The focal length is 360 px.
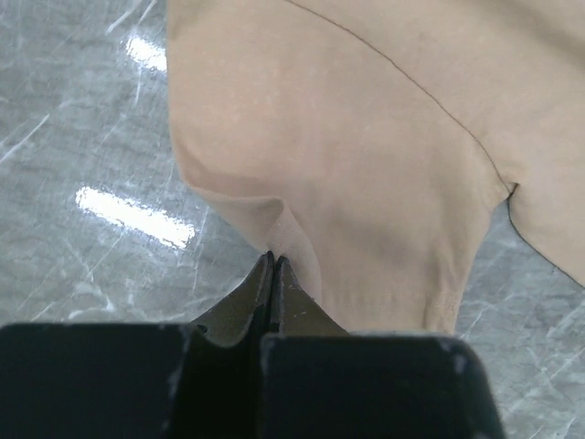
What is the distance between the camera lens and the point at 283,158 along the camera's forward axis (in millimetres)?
193

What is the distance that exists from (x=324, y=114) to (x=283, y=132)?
2.4 cm

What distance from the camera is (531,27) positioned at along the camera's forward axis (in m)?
0.20

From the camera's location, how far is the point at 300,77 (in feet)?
0.61

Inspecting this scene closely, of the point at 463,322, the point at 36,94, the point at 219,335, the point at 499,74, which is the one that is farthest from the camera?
the point at 463,322

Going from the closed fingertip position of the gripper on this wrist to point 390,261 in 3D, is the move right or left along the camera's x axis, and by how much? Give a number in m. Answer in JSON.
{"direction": "right", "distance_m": 0.065}

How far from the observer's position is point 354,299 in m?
0.21

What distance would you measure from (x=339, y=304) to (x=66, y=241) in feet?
0.50

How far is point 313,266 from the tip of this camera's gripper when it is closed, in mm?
56

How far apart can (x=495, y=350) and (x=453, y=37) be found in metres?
0.20

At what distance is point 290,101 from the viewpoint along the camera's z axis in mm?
187

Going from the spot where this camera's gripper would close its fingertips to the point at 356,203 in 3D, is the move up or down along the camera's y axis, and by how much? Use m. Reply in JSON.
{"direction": "up", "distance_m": 0.028}

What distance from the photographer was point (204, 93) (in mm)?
181

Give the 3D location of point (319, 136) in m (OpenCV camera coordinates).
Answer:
(0.015, -0.046, 0.193)

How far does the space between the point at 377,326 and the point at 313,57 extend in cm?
15.9

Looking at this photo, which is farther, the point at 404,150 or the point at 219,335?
the point at 404,150

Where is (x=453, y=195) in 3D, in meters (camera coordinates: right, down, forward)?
(0.095, -0.015, 0.208)

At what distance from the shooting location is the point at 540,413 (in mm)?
249

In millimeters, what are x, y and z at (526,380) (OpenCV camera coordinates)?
(161, 108, 242)

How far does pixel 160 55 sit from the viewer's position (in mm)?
175

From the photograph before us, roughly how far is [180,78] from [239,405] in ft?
0.54

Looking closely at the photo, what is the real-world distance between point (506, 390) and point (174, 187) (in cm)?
25.4

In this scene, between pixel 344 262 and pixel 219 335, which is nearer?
pixel 219 335

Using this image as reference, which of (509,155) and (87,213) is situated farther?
(509,155)

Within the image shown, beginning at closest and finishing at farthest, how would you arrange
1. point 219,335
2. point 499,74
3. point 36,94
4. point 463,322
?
point 219,335 < point 36,94 < point 499,74 < point 463,322

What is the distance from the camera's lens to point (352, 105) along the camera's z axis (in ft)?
0.63

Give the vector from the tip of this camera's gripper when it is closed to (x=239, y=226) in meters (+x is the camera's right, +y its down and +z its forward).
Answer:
(-0.022, -0.015, 0.046)
